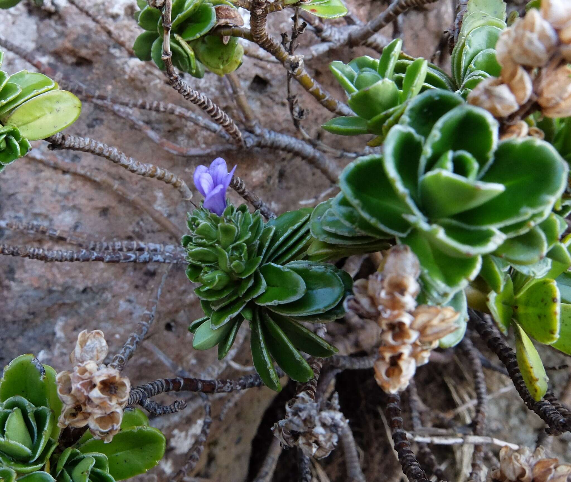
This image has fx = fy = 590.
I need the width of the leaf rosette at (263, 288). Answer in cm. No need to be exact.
Probably around 3 centimeters.
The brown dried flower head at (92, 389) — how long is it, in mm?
Looks like 20 millimeters.
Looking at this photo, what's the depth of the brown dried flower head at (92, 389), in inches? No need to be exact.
About 4 inches from the camera.
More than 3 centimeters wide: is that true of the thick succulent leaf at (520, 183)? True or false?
False
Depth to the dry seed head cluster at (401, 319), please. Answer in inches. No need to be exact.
Its depth is about 4 inches.
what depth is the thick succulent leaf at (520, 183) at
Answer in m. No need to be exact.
Depth: 0.10 meters.
